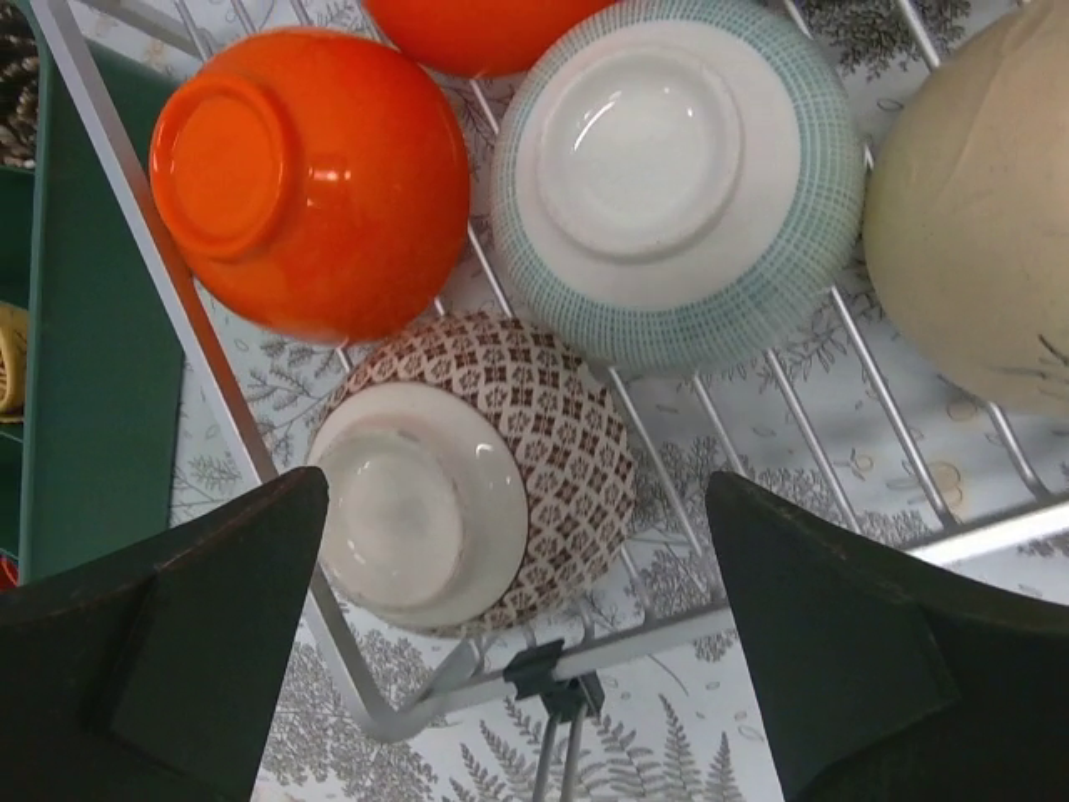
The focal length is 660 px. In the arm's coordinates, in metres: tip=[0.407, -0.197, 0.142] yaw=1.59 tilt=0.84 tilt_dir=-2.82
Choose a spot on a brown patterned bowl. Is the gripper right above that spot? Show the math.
Brown patterned bowl: pixel (510, 368)
Spot straight below the gripper: (558, 460)
Gap right in the picture: about -0.017 m
Gap up in the picture: about 0.025 m
Picture right, in the arm's axes = (cos(yaw), sin(yaw)) = (cos(1.59), sin(1.59)) = (-0.019, 1.000)
Picture up, in the arm's axes = (-sin(yaw), cos(yaw)) = (-1.000, -0.019)
Move = gap right * picture right + gap up * picture up = -0.017 * (-0.019, 1.000) + 0.025 * (-1.000, -0.019) = (-0.025, -0.017) m
Goal = tip + move = (0.407, -0.197) + (-0.025, -0.017) = (0.382, -0.214) m
Distance to move = sqrt((-0.025)^2 + (-0.017)^2) = 0.030 m
Lined up (within 0.02 m)? 0.030 >= 0.02, so no
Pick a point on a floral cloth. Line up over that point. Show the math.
Floral cloth: pixel (677, 734)
Spot straight below the gripper: (558, 460)
Gap right in the picture: about 0.029 m
Gap up in the picture: about -0.129 m
Picture right, in the arm's axes = (cos(yaw), sin(yaw)) = (cos(1.59), sin(1.59)) = (-0.019, 1.000)
Picture up, in the arm's axes = (-sin(yaw), cos(yaw)) = (-1.000, -0.019)
Move = gap right * picture right + gap up * picture up = 0.029 * (-0.019, 1.000) + (-0.129) * (-1.000, -0.019) = (0.128, 0.031) m
Goal = tip + move = (0.407, -0.197) + (0.128, 0.031) = (0.535, -0.166) m
Distance to move = sqrt(0.128^2 + 0.031^2) = 0.132 m
Already lined up (within 0.02 m)? 0.132 >= 0.02, so no
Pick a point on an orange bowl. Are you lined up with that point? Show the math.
Orange bowl: pixel (309, 162)
Spot straight below the gripper: (558, 460)
Gap right in the picture: about -0.071 m
Gap up in the picture: about 0.084 m
Picture right, in the arm's axes = (cos(yaw), sin(yaw)) = (cos(1.59), sin(1.59)) = (-0.019, 1.000)
Picture up, in the arm's axes = (-sin(yaw), cos(yaw)) = (-1.000, -0.019)
Move = gap right * picture right + gap up * picture up = -0.071 * (-0.019, 1.000) + 0.084 * (-1.000, -0.019) = (-0.083, -0.073) m
Goal = tip + move = (0.407, -0.197) + (-0.083, -0.073) = (0.324, -0.270) m
Distance to move = sqrt((-0.083)^2 + (-0.073)^2) = 0.111 m
Lined up (within 0.02 m)? 0.111 >= 0.02, so no
